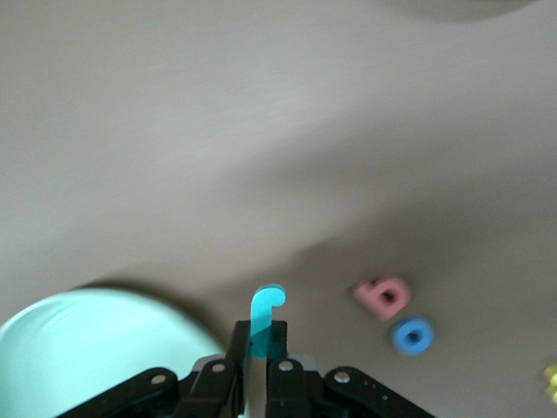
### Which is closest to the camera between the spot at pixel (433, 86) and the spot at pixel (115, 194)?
the spot at pixel (433, 86)

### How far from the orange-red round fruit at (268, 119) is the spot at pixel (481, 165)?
not in view

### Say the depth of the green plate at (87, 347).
about 261 mm

